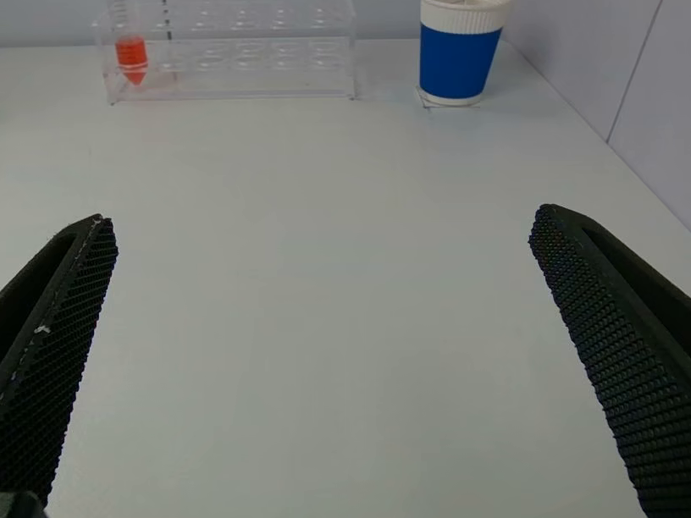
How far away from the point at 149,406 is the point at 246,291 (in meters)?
0.089

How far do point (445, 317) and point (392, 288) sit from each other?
0.035m

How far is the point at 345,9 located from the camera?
620 mm

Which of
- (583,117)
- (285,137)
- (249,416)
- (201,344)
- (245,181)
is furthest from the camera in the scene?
(583,117)

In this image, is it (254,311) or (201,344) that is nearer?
(201,344)

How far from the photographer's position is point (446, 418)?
259 mm

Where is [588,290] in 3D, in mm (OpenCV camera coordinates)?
(44, 6, 107)

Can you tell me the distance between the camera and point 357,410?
0.258 meters

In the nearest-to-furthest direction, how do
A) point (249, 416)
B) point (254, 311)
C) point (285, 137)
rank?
1. point (249, 416)
2. point (254, 311)
3. point (285, 137)

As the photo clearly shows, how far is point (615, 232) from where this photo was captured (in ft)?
1.247

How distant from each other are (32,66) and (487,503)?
625 mm

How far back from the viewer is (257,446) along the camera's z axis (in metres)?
0.239

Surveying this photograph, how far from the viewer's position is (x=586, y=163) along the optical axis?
448 mm

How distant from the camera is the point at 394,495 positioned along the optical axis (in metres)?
0.228

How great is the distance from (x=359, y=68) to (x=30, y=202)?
1.177ft

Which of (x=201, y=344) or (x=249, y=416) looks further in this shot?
(x=201, y=344)

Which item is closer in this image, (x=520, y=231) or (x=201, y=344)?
(x=201, y=344)

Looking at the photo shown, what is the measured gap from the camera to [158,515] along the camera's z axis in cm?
21.2

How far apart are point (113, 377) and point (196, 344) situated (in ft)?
0.147

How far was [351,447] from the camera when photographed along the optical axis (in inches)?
9.57

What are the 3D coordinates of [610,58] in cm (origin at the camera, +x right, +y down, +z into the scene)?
(21.0, -16.1, 46.4)

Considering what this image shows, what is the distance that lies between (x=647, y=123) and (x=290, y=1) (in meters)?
0.408

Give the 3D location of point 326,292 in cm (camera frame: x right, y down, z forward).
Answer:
(-1.2, 1.9, 31.9)
